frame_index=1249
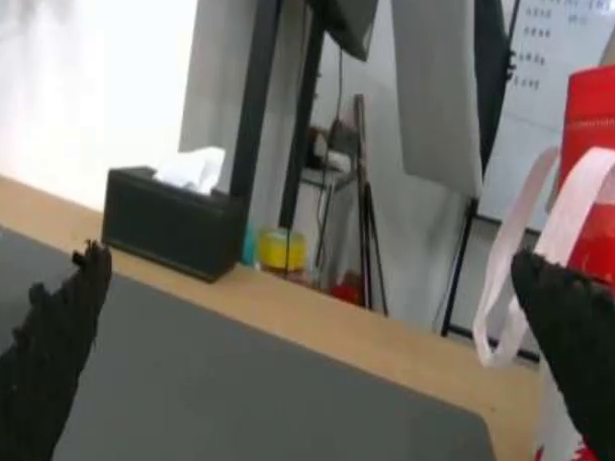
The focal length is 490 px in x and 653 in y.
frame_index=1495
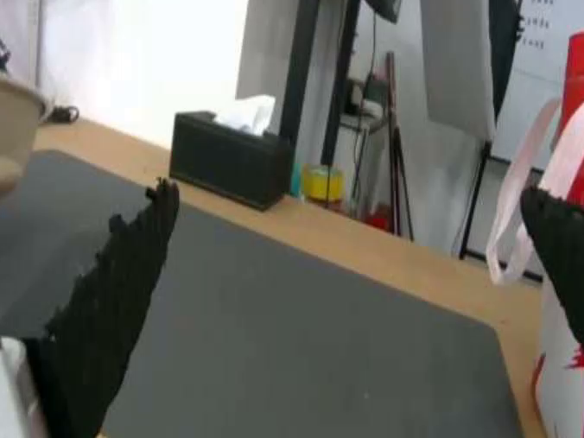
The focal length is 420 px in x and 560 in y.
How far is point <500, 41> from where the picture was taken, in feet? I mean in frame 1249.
It's about 6.0 feet away.
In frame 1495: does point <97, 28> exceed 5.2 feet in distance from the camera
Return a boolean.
False
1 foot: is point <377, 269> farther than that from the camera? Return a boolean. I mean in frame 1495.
True
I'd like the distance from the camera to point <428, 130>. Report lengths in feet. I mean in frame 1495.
Around 10.0 feet.
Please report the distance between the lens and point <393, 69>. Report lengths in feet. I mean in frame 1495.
Close to 9.3 feet.
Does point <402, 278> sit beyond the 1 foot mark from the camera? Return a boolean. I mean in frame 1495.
True
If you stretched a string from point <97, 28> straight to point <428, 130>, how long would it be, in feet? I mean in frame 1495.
It comes to 8.3 feet.
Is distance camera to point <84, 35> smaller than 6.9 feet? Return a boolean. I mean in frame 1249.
True
